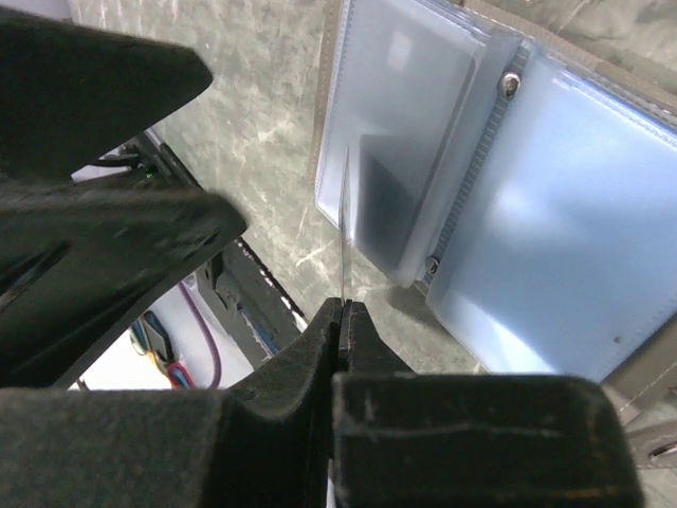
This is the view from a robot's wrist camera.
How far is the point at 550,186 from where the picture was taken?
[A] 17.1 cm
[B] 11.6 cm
B
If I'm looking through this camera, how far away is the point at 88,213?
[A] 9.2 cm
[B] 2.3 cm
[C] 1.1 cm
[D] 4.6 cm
A
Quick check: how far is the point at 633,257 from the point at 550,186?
2.6 cm
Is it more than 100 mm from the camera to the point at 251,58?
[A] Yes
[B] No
A
